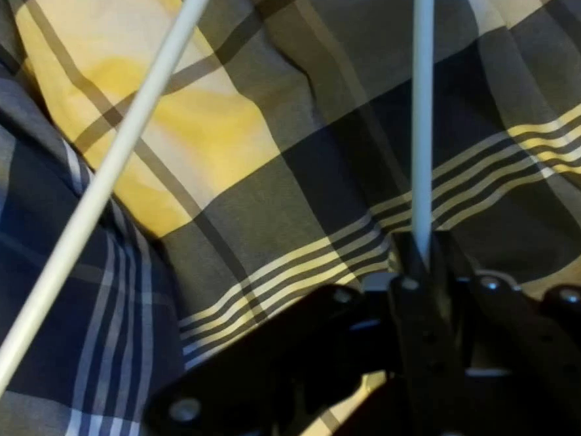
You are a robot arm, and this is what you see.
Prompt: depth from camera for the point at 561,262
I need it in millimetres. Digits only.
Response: 293

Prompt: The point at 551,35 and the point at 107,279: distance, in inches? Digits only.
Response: 11.6

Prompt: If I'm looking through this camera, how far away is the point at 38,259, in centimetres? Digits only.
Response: 27.9

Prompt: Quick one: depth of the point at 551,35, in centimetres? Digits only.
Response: 26.5

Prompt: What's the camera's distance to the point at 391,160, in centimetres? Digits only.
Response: 29.7

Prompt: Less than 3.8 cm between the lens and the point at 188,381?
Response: nope

